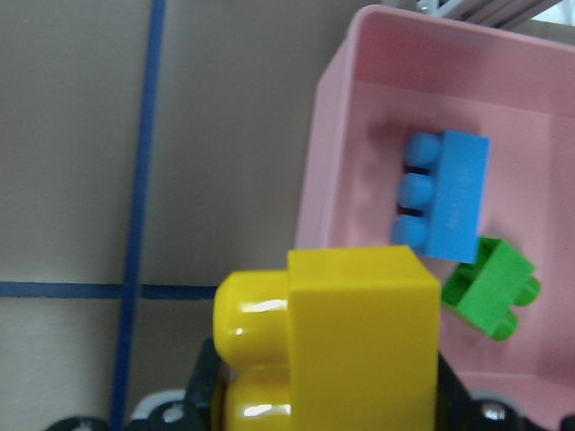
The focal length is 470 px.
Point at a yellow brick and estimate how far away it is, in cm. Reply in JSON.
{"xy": [337, 335], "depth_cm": 12.3}
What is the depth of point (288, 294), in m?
0.123
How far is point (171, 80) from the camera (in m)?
0.344
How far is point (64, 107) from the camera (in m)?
0.330
